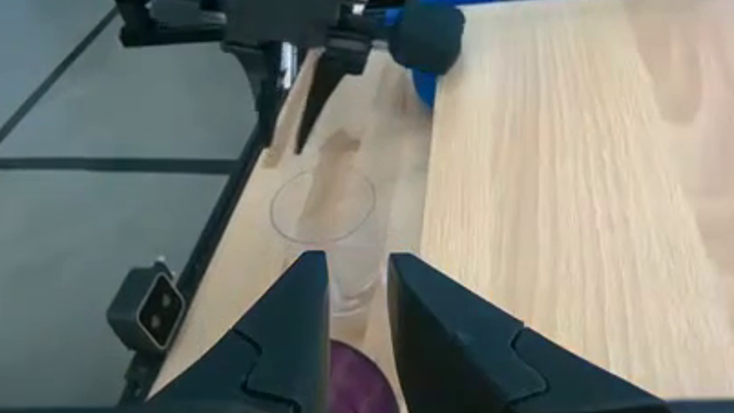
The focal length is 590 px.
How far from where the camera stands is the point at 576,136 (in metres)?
0.318

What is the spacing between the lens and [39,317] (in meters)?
1.582

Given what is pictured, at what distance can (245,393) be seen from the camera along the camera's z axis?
59 mm

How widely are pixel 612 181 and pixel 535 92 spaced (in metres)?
0.081

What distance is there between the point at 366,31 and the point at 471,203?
0.125 metres

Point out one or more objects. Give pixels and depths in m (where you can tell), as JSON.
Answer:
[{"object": "glass cup", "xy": [327, 223]}, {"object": "purple cup", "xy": [353, 386], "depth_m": 0.277}]

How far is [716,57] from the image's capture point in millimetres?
342

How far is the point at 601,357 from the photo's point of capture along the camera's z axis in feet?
0.764

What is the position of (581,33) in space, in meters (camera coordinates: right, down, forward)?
(0.134, -0.109, 0.381)

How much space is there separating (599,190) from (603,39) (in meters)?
0.133

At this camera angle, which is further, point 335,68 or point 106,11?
point 106,11

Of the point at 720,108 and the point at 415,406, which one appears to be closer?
the point at 415,406

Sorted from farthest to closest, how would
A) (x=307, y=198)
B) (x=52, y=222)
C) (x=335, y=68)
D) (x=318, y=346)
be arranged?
(x=52, y=222)
(x=307, y=198)
(x=335, y=68)
(x=318, y=346)

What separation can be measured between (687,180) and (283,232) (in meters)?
0.312

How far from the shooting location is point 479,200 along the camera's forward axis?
0.300 m

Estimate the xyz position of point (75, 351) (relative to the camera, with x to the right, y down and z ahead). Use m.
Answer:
(-0.749, 0.373, 1.486)

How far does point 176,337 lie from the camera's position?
1.451 ft

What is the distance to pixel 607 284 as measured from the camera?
254mm
